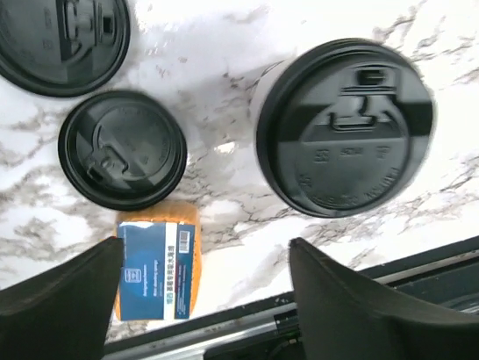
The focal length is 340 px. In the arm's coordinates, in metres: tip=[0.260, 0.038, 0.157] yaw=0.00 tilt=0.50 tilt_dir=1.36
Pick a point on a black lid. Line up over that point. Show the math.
Black lid: at (56, 40)
Where the gripper would land: (192, 158)
Offset right in the picture: about -0.085 m
Offset up in the picture: about 0.087 m
Picture right, in the arm's axes = (cos(yaw), sin(yaw)) = (cos(0.00), sin(0.00)) = (1.000, 0.000)
Picture up, in the arm's axes = (-sin(yaw), cos(yaw)) = (0.000, 1.000)
Move = offset right * picture right + offset up * picture up = -0.085 * (1.000, 0.000) + 0.087 * (0.000, 1.000) = (-0.085, 0.087) m
Goal = tip + move = (0.260, 0.038) + (-0.085, 0.087) = (0.175, 0.125) m
Length of the move = sqrt((-0.085)^2 + 0.087^2) = 0.122 m
Lined up before the move (within 0.02 m)? 0.122 >= 0.02, so no
